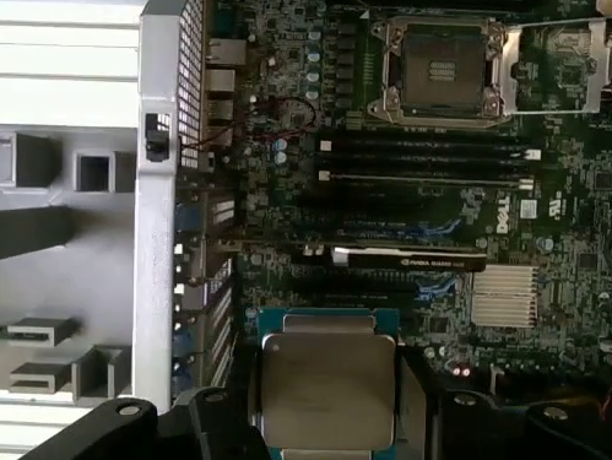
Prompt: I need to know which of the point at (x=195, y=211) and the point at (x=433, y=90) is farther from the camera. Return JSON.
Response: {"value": "point at (x=433, y=90)"}

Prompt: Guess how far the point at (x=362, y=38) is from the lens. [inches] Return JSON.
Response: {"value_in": 13.4}

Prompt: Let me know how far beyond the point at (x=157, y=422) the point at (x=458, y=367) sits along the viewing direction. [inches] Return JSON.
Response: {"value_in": 10.2}

